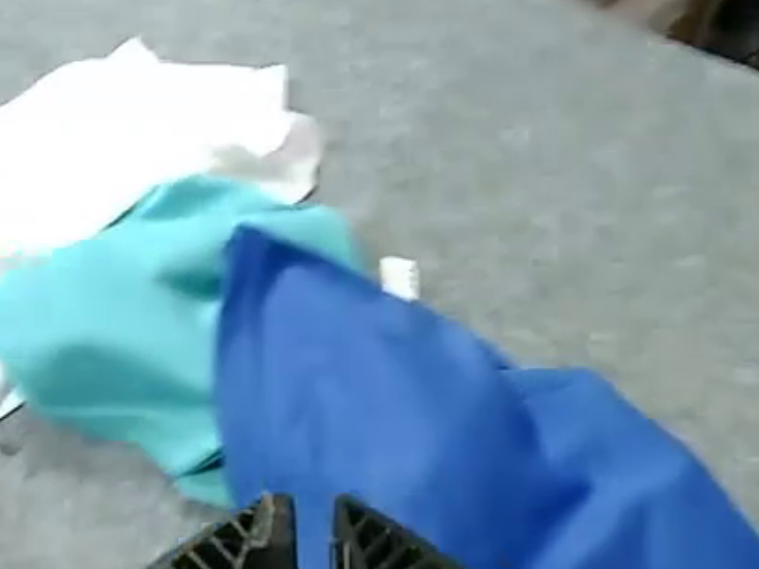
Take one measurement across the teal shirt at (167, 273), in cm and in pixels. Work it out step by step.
Actual size ~ 12.5 cm
Opposite edges: (80, 429), (221, 178)
Size in the image = sqrt((221 - 80)**2 + (429 - 178)**2) = 288 px
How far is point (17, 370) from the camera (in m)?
0.315
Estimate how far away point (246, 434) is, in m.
0.289
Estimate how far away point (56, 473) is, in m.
0.333
